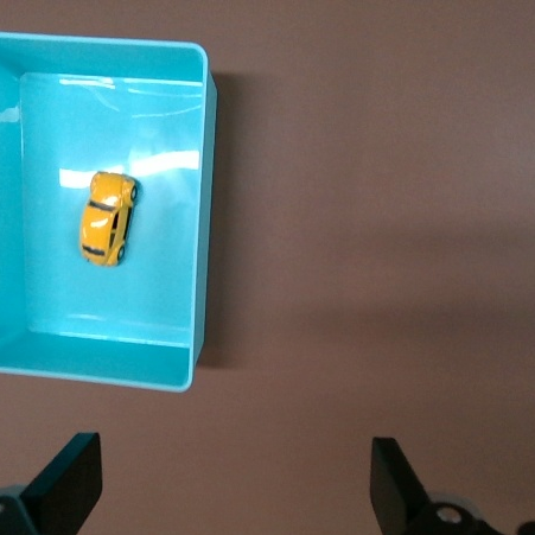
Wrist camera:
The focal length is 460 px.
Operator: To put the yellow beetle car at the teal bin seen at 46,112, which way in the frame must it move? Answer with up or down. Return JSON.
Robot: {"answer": "up"}
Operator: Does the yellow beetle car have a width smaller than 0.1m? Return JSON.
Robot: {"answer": true}
